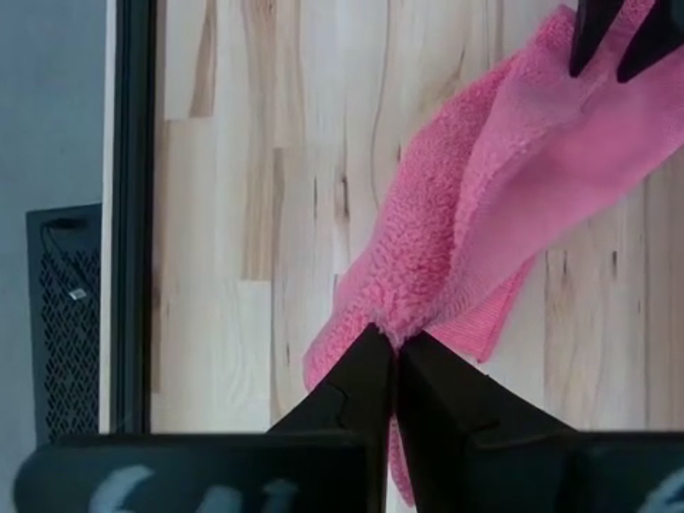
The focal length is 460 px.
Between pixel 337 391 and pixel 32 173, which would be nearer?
pixel 337 391

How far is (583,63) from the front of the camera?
0.789 feet

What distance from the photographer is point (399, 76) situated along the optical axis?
0.30m

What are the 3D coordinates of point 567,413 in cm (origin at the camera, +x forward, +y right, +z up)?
(26.8, 13.3, -9.3)

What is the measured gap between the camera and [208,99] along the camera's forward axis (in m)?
0.33

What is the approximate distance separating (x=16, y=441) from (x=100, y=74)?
1173 millimetres

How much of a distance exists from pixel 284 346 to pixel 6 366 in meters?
1.57

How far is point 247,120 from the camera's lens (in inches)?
12.83

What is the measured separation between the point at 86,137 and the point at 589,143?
1.48 meters

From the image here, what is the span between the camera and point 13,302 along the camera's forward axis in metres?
1.45

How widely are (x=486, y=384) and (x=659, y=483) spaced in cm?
3.7

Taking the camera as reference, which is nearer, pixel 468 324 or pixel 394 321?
pixel 394 321

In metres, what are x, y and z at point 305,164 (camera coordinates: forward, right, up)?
(0.314, -0.024, 0.062)

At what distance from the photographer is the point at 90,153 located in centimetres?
137.8

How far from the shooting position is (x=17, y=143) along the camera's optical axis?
4.770ft

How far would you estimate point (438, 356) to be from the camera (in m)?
0.08

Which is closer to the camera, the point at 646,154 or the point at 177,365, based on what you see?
the point at 646,154
